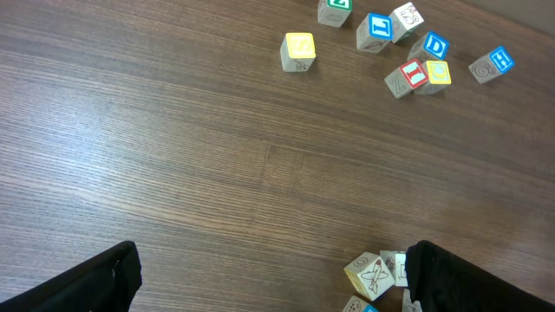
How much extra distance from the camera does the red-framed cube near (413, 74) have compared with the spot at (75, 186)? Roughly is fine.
About 67 mm.
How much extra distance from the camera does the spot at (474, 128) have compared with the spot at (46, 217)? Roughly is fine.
About 116 mm.
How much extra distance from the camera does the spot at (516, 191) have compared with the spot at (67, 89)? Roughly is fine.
About 82 mm.
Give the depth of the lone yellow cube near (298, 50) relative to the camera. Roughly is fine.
About 297 mm.
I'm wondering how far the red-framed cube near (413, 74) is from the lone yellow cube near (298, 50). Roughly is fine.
About 136 mm.
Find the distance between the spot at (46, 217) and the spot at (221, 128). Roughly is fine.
About 174 mm.
